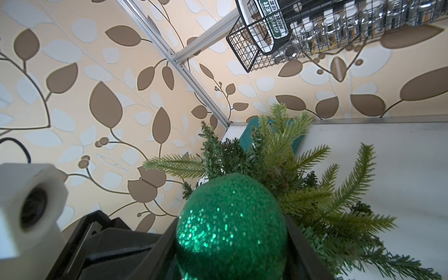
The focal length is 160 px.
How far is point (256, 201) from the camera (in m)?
0.07
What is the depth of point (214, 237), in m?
0.07
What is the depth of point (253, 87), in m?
0.63
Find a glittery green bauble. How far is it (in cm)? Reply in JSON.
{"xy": [232, 233], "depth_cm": 6.5}
